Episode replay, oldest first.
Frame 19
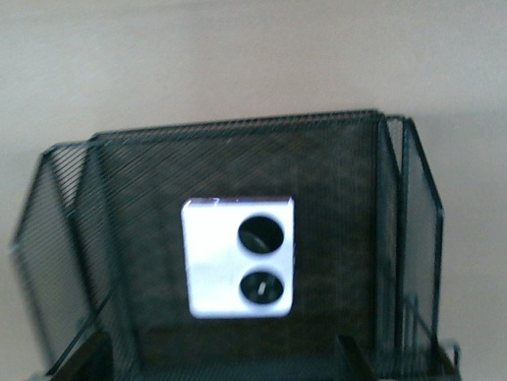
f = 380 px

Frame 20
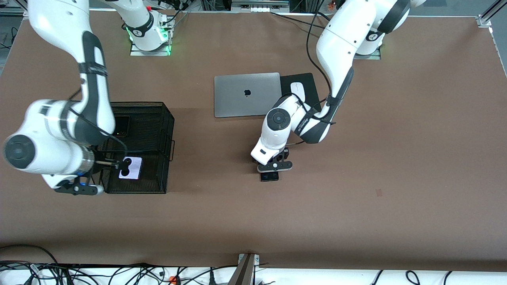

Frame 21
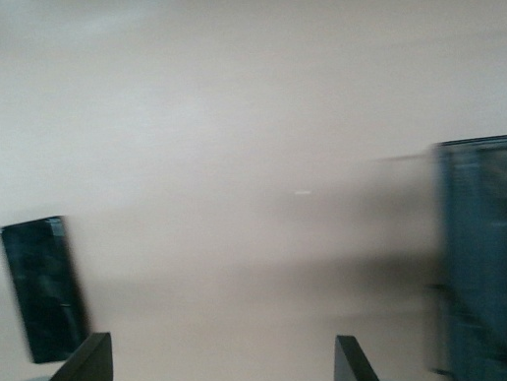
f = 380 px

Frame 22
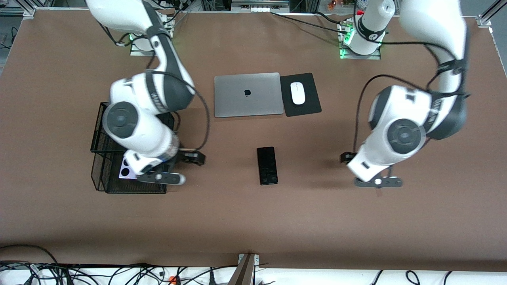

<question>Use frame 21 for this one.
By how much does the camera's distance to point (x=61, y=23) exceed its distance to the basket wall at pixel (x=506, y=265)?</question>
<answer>8.4 centimetres.</answer>
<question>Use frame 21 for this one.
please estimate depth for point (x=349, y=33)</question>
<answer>35.7 centimetres.</answer>
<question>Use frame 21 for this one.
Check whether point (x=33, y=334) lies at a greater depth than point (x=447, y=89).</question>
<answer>Yep.</answer>
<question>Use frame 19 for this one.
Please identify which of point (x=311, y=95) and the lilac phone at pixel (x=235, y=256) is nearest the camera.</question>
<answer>The lilac phone at pixel (x=235, y=256).</answer>
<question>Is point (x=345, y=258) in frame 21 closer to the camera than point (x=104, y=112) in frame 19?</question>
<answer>Nope.</answer>
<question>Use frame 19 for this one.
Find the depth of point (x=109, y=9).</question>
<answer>30.1 centimetres.</answer>
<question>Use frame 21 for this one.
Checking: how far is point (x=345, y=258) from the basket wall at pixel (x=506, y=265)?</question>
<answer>13.5 centimetres.</answer>
